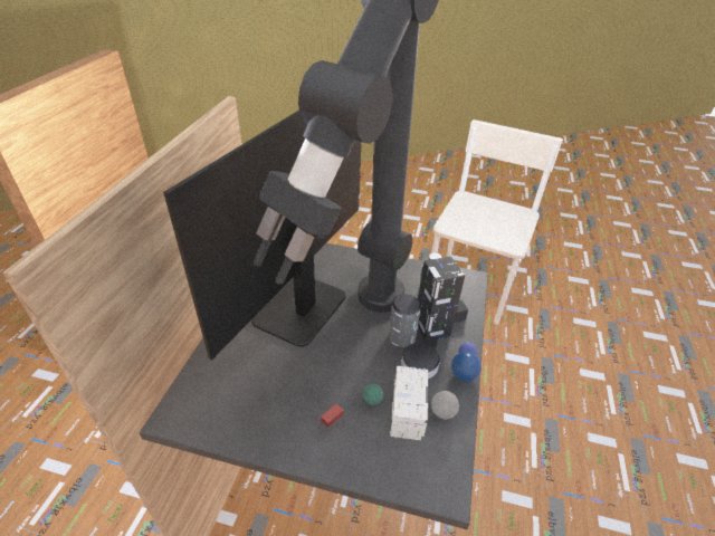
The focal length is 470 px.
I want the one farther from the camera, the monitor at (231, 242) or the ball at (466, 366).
the ball
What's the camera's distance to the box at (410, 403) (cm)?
93.3 centimetres
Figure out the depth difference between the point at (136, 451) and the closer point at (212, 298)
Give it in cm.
22.3 centimetres
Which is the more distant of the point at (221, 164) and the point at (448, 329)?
the point at (448, 329)
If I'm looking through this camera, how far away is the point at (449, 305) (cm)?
108.6 centimetres
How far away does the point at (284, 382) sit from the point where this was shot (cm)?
105.2 centimetres
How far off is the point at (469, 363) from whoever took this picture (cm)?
102.9 centimetres
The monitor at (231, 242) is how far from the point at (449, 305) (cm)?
51.3 centimetres
